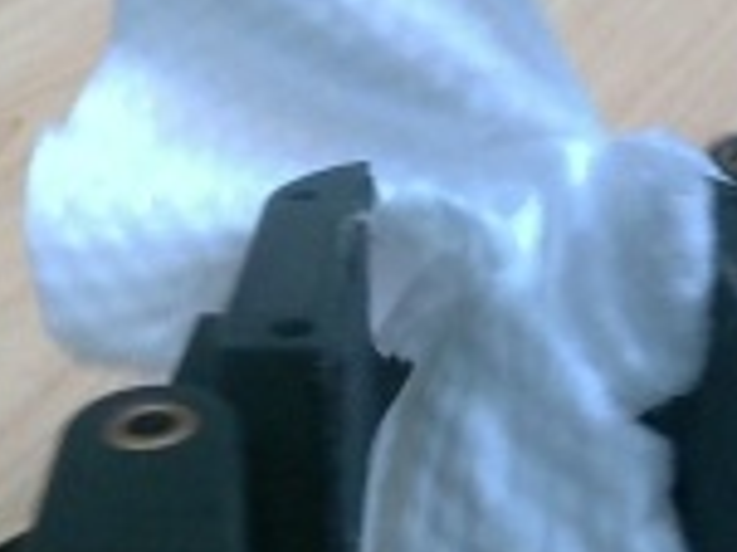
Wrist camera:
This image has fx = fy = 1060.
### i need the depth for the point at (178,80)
12.9 cm.

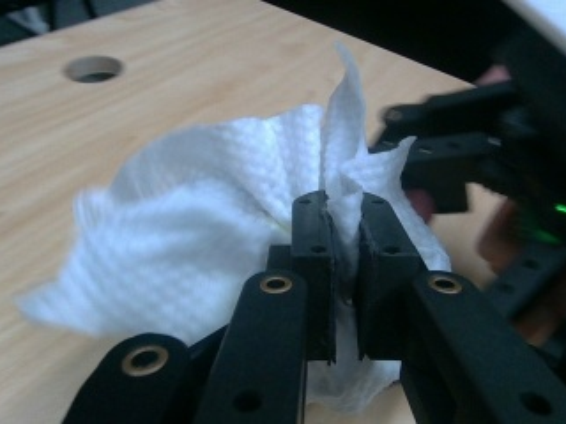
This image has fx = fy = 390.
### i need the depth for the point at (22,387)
17.4 cm.

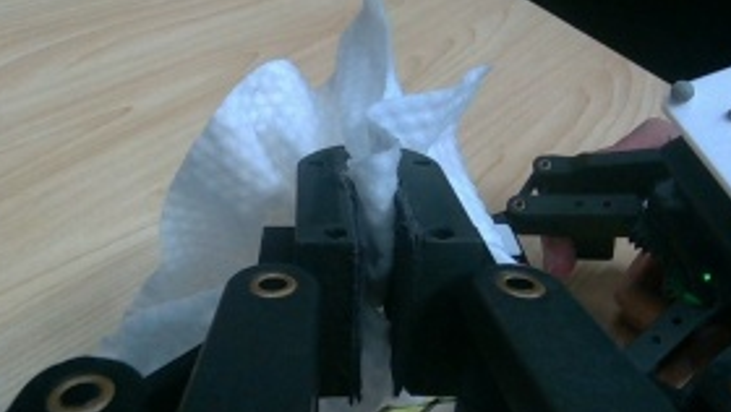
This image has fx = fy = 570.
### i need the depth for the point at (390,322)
9.1 cm.

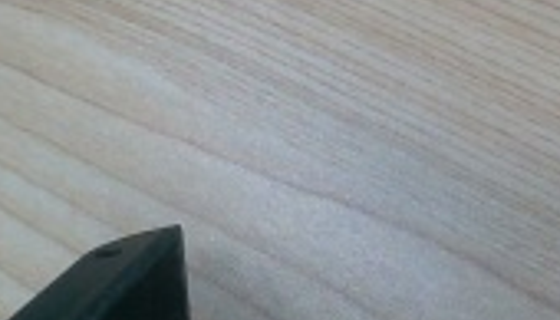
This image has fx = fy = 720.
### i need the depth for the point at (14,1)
14.9 cm.

